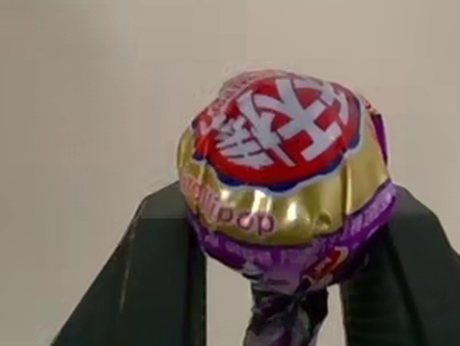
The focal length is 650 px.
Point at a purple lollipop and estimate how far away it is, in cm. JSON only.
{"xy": [285, 177], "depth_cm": 7.1}
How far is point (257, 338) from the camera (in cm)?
8.7
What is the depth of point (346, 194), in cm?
7.2
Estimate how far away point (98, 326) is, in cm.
6.5
